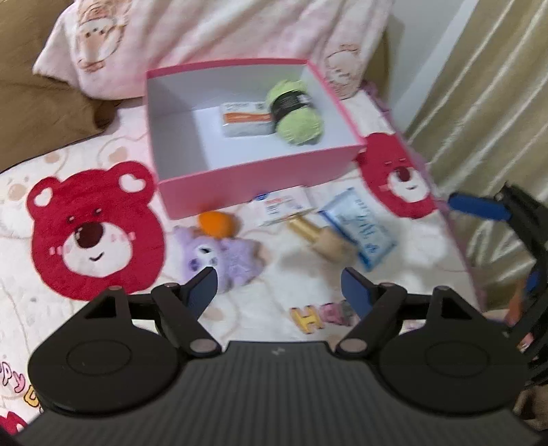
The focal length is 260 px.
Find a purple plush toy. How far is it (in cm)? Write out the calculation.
Location: (235, 262)
Edges: (183, 255), (260, 271)
Apparent size = √((260 − 183)² + (271 − 255)²) = 79 px
True size ≈ 10.1 cm
Distance = focal length × true size ÷ apparent size = 260 × 10.1 ÷ 79 = 33.2 cm
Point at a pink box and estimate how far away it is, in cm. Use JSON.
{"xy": [235, 178], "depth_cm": 29.8}
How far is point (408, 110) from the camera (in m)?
0.956
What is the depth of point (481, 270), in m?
0.588
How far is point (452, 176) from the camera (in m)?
0.711
